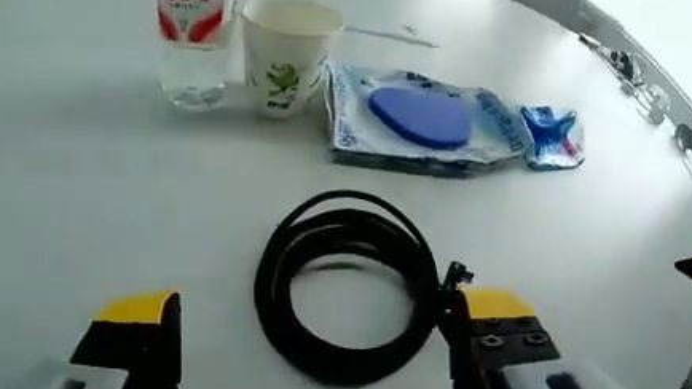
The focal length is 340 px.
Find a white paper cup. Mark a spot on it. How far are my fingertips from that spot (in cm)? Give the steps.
Where the fingertips would meet: at (309, 276), depth ≈ 12.4 cm
White paper cup: at (281, 61), depth ≈ 21.8 cm
Ahead = object depth - fingertip depth = 21.8 - 12.4 = 9.4 cm
Right of the fingertips ≈ -2.1 cm
Down from the fingertips ≈ -10.7 cm
Distance = sqrt(ahead^2 + right^2 + down^2) = sqrt(9.4^2 + (-2.1)^2 + (-10.7)^2) = 14.4 cm
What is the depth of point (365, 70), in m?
0.325
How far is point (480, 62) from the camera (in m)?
0.454
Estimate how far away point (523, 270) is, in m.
0.213
